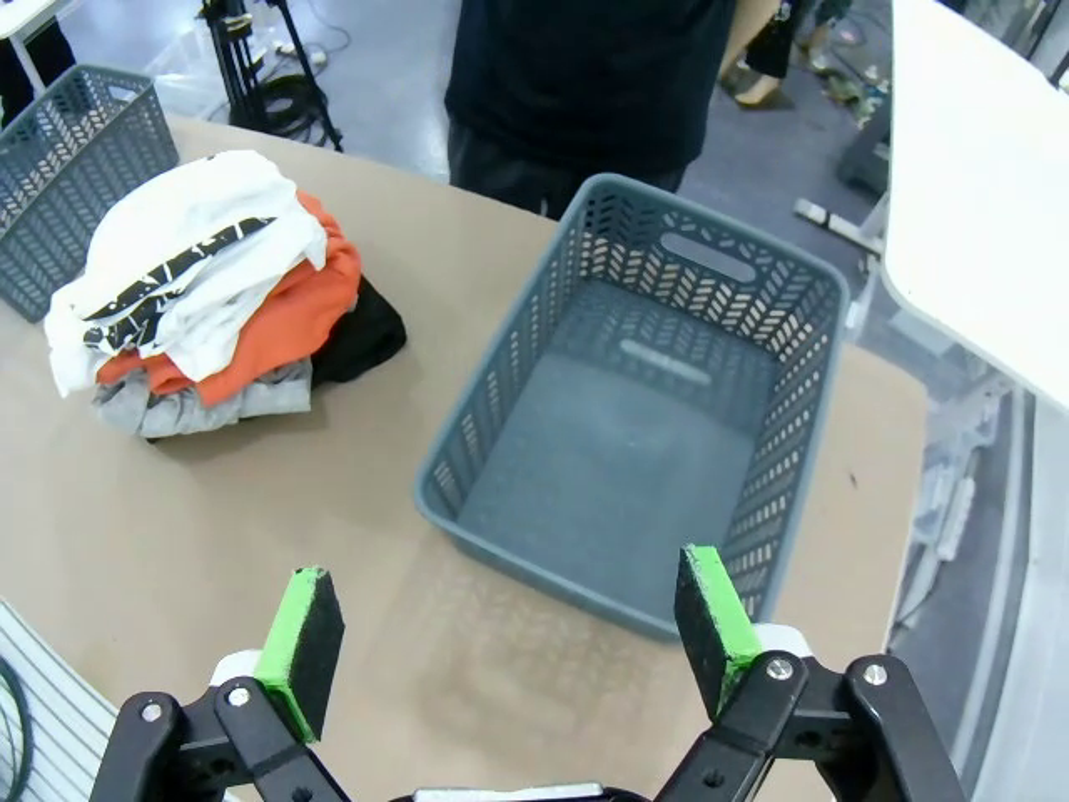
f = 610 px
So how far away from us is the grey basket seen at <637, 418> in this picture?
50.2 cm.
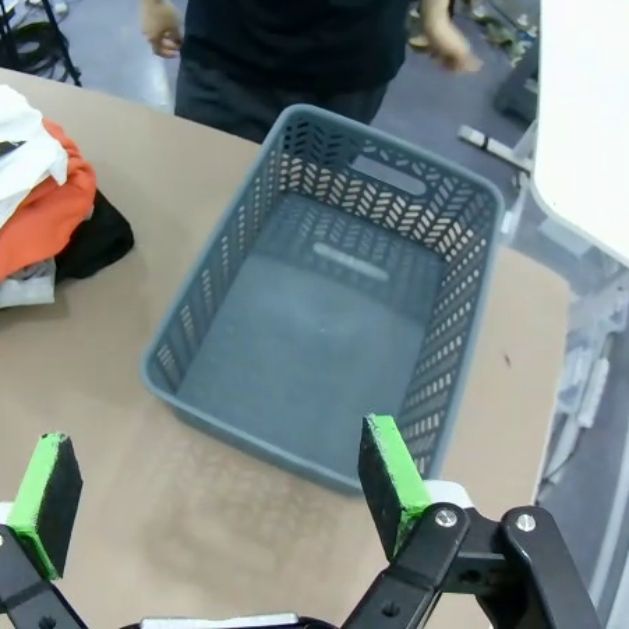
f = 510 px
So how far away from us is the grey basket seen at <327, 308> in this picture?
50.2 cm.
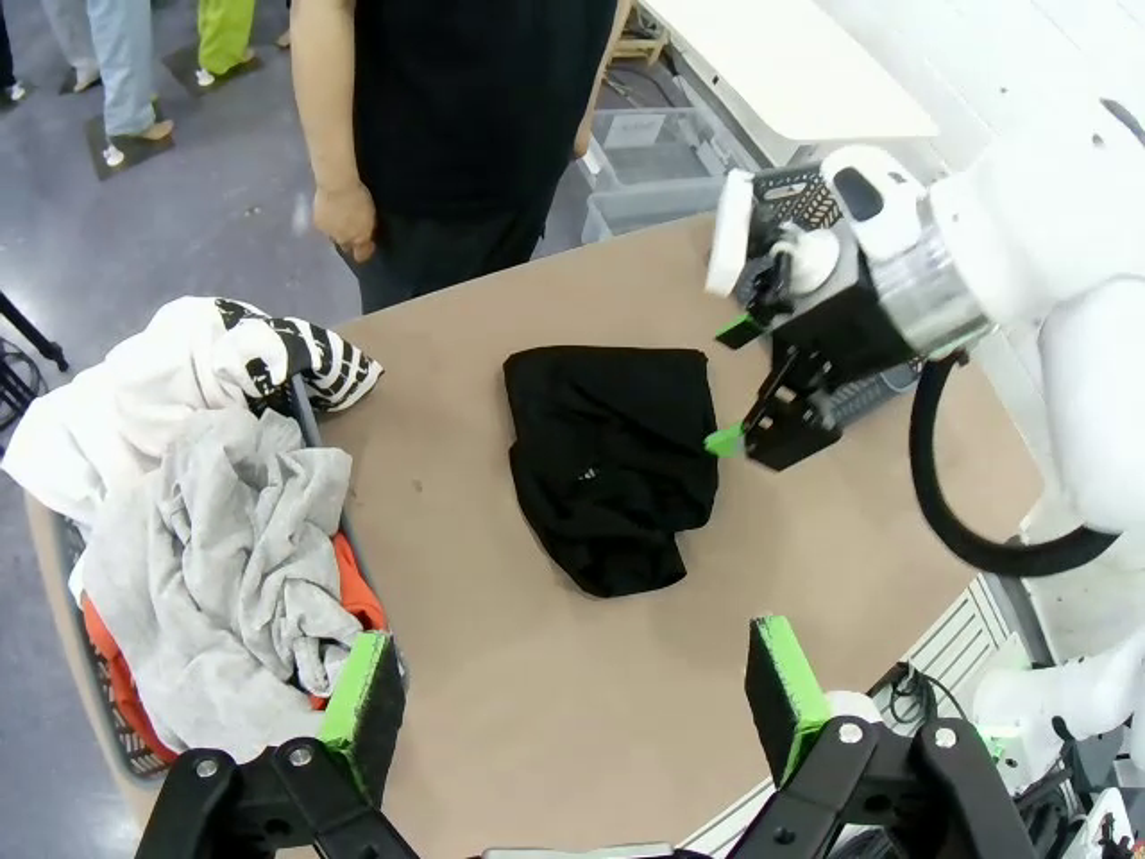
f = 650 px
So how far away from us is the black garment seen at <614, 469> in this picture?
57.5 cm.
